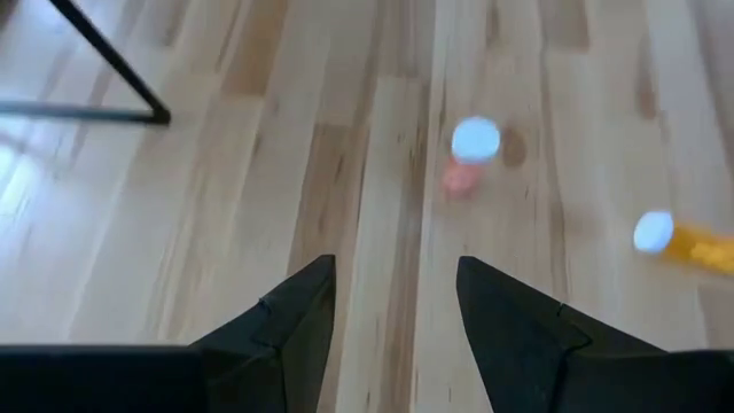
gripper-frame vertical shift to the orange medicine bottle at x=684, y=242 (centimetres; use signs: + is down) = 5
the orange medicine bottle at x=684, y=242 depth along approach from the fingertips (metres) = 0.13
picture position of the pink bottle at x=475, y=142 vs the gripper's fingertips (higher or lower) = higher
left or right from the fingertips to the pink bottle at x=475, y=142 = right
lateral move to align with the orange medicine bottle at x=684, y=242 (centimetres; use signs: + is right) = 20
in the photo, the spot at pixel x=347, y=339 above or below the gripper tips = below
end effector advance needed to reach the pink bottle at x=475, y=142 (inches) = 4
